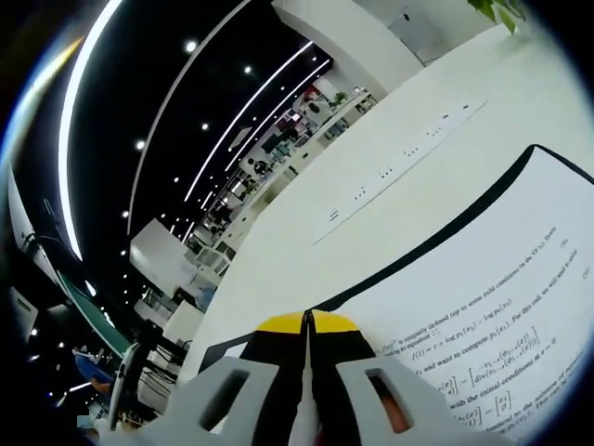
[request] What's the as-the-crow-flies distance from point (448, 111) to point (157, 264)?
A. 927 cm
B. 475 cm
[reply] B.
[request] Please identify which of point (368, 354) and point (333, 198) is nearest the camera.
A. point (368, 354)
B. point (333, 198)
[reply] A.
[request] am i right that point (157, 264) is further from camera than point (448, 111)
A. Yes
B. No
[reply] A.
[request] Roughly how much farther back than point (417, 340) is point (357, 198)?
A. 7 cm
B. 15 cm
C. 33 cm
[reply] B.
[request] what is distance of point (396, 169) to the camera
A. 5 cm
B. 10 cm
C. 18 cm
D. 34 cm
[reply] C.
